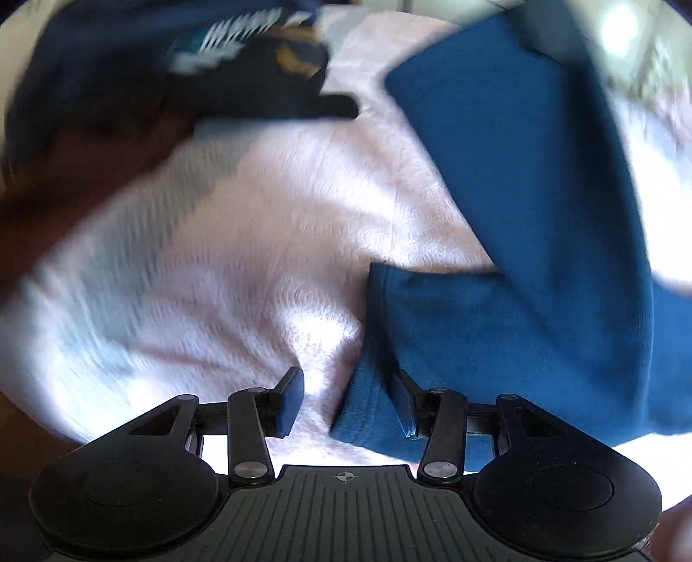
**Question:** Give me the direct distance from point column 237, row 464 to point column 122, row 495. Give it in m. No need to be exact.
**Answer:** A straight line from point column 237, row 464 to point column 122, row 495 would be 0.03 metres long.

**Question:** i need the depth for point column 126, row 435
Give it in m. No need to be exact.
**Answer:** Point column 126, row 435 is at a depth of 0.06 metres.

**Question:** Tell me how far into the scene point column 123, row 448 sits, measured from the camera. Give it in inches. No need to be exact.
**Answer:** Point column 123, row 448 lies at roughly 2 inches from the camera.

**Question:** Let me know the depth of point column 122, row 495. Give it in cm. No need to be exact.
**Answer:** The estimated depth of point column 122, row 495 from the camera is 4 centimetres.

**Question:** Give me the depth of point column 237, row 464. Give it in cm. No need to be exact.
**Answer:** Relative to the camera, point column 237, row 464 sits at a depth of 6 centimetres.

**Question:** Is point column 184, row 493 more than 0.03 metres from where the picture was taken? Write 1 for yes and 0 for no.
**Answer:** 1

